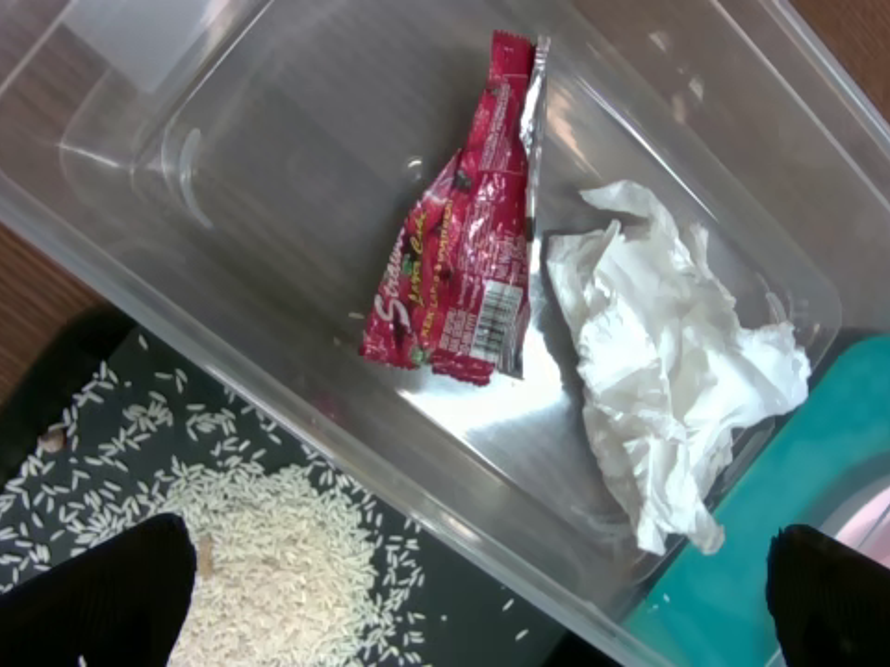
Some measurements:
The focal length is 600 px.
Along the tool's pointing axis, how far past the tip is the white napkin located at column 677, row 378? It's 15.5 cm.
Tell me the along-axis distance from the gripper's tips to the red wrapper located at column 458, row 260. About 16.0 cm.
Relative to the hand, does the white napkin located at column 677, row 378 fall on the left or right? The answer is right.
